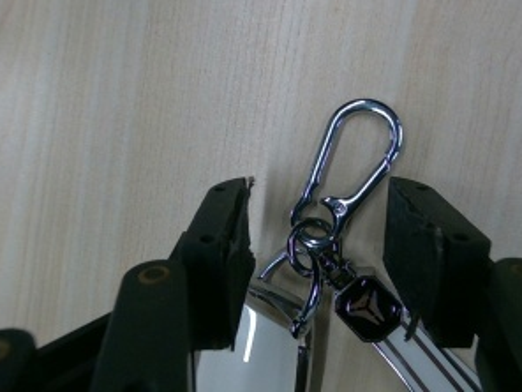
[INFO] the silver carabiner camera range: 11.1 centimeters
[INFO] width of the key fob: 1.8 centimeters
[INFO] the key fob depth (from camera): 10.9 centimeters
